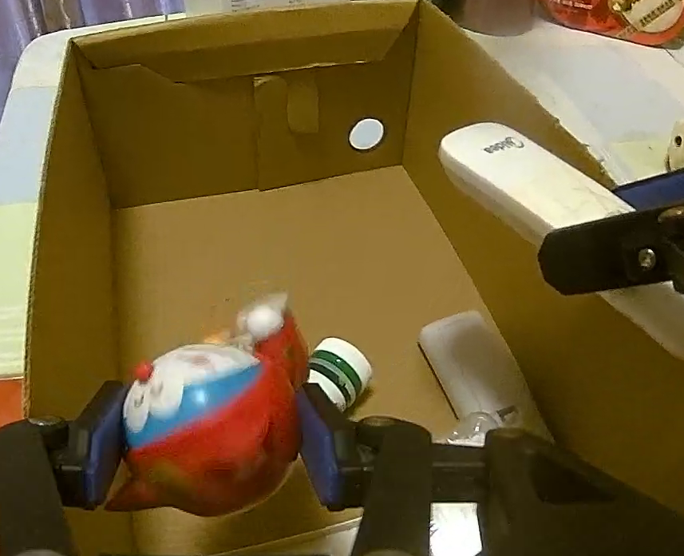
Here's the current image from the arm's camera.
how far is it the spot at pixel (x=33, y=391) to the green-capped bottle at (x=340, y=370)
Measure in cm. Format: JSON

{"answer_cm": 15.0}

Estimate depth: the green-capped bottle at (x=340, y=370). Measure in cm. Format: JSON

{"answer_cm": 26.6}

So how far away from us is the spot at pixel (x=638, y=447) in this picture (cm)? Format: JSON

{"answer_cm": 21.5}

How far does the spot at pixel (x=384, y=262) lie from the point of view of this shot (cm)? Format: JSON

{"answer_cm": 35.7}

Compute the depth of the spot at pixel (x=549, y=166) in camera coordinates. Measure in cm. Format: JSON

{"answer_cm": 18.4}

